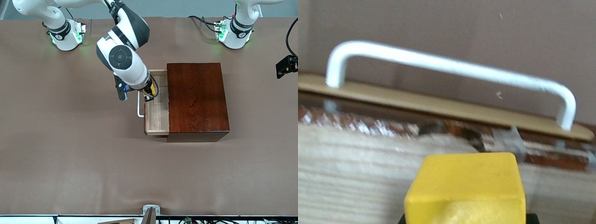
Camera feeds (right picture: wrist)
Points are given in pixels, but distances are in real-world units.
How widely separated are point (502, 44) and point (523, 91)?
0.058 metres

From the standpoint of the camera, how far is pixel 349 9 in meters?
0.337

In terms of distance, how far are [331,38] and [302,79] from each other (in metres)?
0.152

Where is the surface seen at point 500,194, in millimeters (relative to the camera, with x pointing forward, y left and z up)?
(133, -23, -35)

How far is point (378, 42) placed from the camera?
0.346 metres

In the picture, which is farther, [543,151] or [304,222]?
[304,222]

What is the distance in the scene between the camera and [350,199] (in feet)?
0.886

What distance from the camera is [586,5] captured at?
331 mm

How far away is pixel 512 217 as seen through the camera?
0.132 meters

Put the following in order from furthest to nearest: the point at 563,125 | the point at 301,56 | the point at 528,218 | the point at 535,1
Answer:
the point at 301,56 > the point at 535,1 > the point at 563,125 > the point at 528,218

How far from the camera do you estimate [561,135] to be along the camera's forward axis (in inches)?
8.20

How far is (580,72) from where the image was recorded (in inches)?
14.05

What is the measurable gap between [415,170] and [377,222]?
0.193 feet

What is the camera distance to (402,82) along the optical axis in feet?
1.181

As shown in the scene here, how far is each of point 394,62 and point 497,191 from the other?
9.60 inches

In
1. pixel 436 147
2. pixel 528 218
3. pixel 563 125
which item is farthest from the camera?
pixel 436 147

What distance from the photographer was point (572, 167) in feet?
0.612

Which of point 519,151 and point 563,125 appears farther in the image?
point 563,125

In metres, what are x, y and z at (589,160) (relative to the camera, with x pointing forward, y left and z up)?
(0.186, -0.087, -0.030)

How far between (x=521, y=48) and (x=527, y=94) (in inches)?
2.10

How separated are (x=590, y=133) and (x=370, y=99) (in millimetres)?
153

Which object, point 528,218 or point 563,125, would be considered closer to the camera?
point 528,218

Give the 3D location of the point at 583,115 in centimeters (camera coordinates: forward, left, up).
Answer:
(37.5, -16.8, -0.4)
